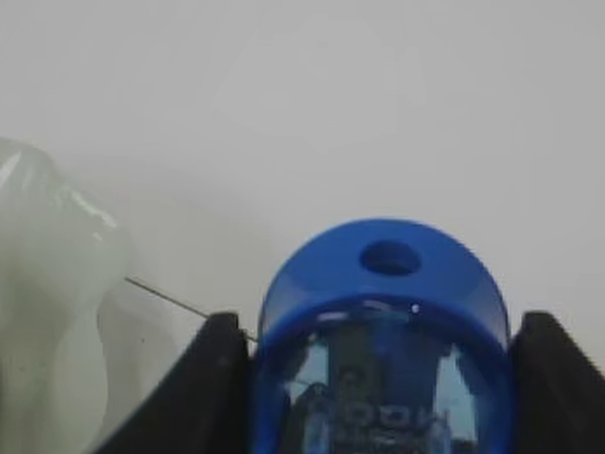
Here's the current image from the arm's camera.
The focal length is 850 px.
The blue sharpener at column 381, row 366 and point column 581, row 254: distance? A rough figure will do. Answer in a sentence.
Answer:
I get 11in.
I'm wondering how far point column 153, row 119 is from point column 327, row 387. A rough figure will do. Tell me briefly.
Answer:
Best guess: 14in.
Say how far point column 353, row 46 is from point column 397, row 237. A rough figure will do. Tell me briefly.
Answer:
Roughly 15in in a straight line.
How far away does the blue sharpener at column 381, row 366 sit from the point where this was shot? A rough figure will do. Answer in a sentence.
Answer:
The camera is 4in from the blue sharpener at column 381, row 366.
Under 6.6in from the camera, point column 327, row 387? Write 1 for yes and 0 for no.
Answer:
1
